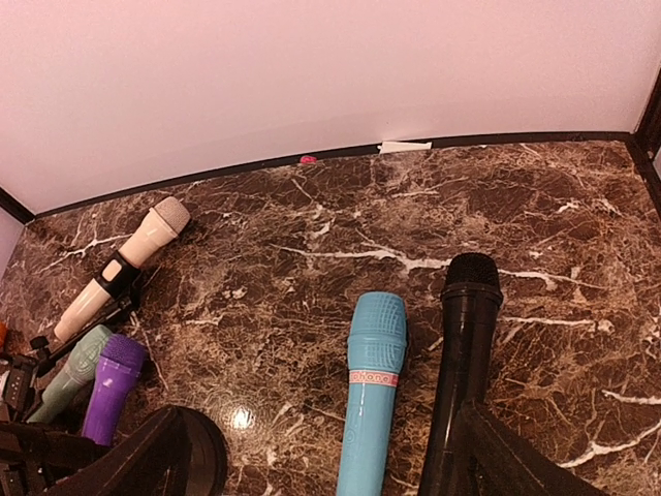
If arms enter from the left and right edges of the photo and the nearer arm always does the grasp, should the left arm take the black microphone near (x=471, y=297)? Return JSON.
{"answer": "no"}

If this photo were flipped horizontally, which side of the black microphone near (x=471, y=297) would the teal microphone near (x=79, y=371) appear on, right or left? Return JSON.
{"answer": "right"}

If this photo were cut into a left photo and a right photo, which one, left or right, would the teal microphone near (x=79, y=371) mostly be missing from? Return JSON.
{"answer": "right"}

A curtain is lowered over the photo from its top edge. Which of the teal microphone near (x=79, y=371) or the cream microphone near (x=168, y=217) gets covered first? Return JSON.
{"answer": "the cream microphone"}

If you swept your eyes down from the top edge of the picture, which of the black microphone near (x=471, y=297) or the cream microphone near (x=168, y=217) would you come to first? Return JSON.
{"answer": "the cream microphone"}

